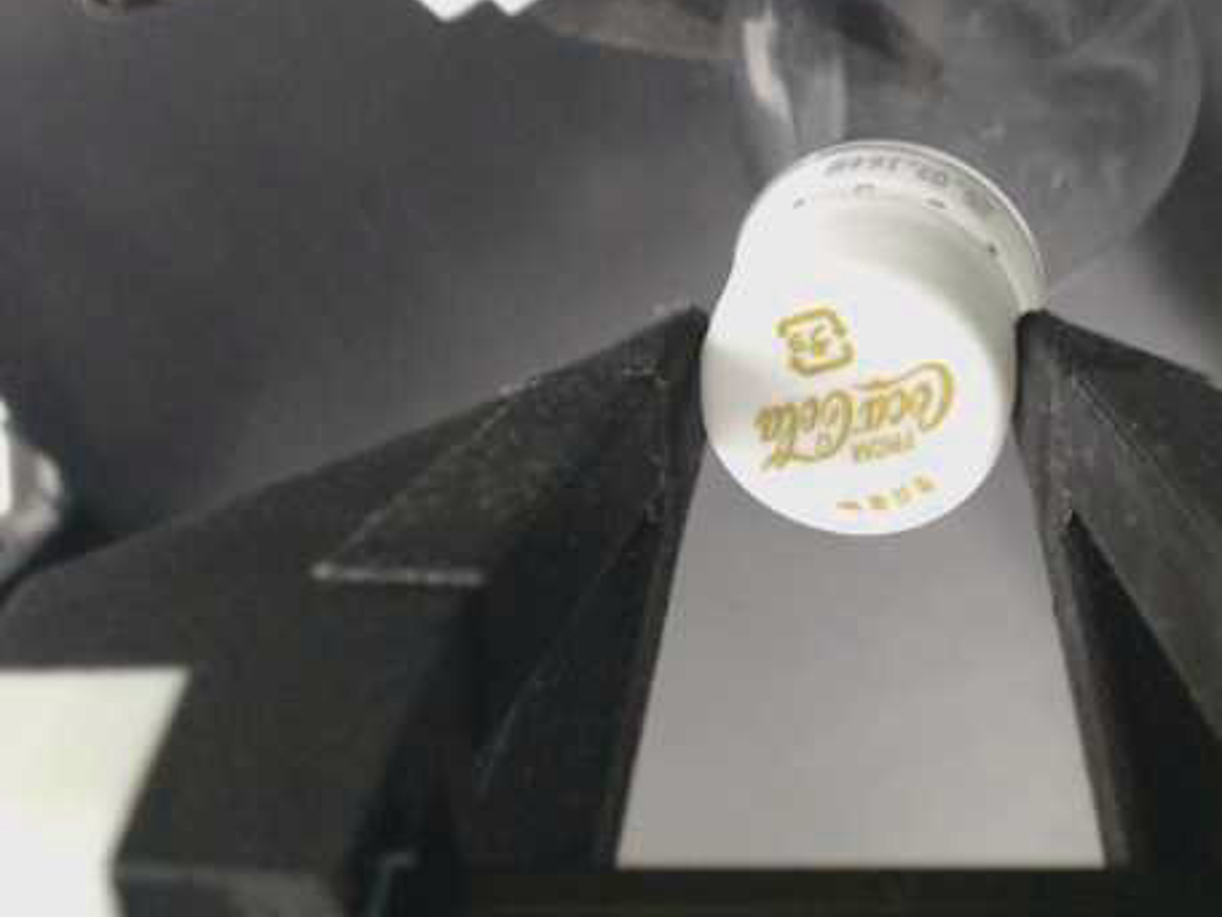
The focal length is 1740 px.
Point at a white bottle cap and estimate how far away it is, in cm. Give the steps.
Pixel: (864, 339)
Endpoints: (820, 530), (917, 143)
Apparent size = sqrt((917 - 820)^2 + (530 - 143)^2) = 399 px
Physical size ≈ 4.0 cm
Depth = focal length * physical size / apparent size = 1740 * 4.0 / 399 = 17.4 cm
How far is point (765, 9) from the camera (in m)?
0.22
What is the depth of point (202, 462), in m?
0.46
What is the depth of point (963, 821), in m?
0.46
